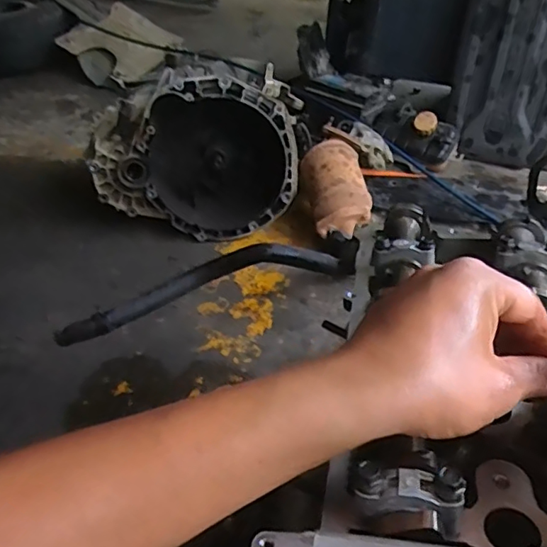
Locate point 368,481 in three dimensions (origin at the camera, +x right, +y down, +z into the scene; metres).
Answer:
(0.044, 0.095, 0.247)

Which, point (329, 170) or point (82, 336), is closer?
point (82, 336)

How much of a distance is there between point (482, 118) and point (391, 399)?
1.44m

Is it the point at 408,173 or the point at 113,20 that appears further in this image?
the point at 113,20

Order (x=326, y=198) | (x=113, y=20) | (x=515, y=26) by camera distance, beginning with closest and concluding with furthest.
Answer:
1. (x=326, y=198)
2. (x=515, y=26)
3. (x=113, y=20)

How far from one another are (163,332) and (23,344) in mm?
254

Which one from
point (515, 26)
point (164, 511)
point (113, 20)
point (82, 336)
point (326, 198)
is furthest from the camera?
point (113, 20)

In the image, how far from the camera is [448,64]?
1532 mm

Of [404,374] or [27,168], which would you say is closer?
[404,374]

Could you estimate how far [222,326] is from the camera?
41.09 inches

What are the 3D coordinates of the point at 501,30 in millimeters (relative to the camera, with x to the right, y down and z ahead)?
(591, -629, 1397)

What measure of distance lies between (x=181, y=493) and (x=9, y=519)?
6.8cm

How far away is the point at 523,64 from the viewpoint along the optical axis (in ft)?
4.61

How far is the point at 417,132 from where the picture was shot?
1.50 meters

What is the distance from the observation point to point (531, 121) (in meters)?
1.47

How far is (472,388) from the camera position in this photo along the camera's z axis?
0.791 ft

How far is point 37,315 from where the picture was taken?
1.05 m

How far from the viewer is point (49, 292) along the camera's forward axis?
109.0 centimetres

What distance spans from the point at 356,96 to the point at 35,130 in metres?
0.91

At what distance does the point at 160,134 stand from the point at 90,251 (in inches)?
11.70

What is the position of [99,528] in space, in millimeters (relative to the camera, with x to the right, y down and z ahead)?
(-71, 104, 220)

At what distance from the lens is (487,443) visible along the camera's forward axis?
30.4 cm

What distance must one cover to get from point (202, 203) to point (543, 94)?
0.95 metres
